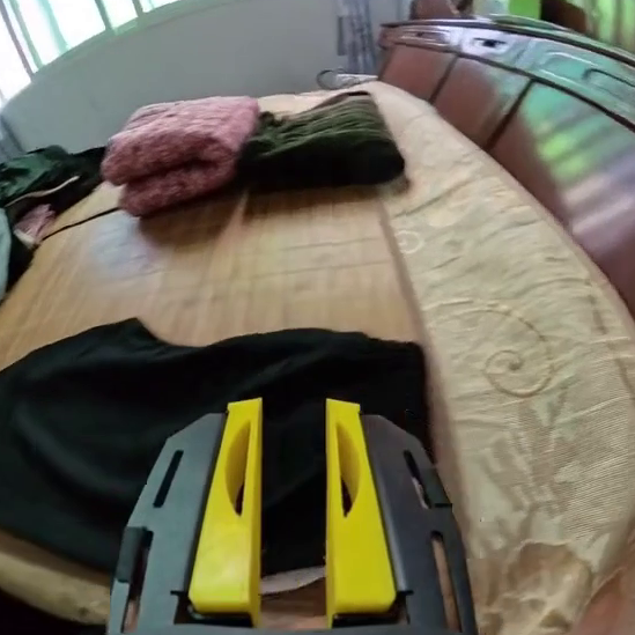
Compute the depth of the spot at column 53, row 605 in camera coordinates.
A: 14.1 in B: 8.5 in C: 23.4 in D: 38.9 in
B
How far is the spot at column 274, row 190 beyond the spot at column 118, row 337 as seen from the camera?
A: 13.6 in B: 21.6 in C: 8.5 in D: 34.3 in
A
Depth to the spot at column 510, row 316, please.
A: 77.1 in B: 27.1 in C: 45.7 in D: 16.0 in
D
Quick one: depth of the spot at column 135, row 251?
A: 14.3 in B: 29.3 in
B
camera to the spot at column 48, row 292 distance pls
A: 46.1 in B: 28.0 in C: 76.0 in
B
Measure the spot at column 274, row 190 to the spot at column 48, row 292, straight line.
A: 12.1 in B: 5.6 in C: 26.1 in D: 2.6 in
C
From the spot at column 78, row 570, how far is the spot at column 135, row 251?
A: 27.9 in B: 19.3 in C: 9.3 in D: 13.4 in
A
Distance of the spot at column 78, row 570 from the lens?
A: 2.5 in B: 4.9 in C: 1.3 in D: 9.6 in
D
